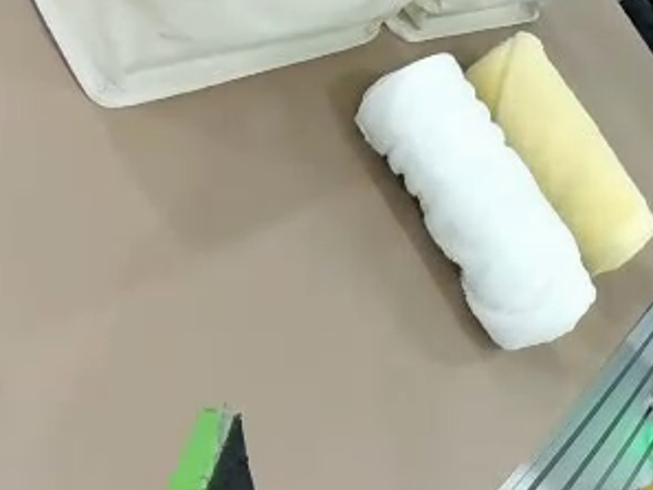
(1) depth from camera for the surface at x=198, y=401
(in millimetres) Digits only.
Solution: 393
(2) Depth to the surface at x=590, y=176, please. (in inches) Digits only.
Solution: 24
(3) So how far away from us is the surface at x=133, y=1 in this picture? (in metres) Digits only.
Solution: 0.40
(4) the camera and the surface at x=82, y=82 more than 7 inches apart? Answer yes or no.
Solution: yes
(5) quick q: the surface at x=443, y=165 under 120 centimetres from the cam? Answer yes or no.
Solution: yes
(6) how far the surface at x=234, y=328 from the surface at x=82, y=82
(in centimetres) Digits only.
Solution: 16
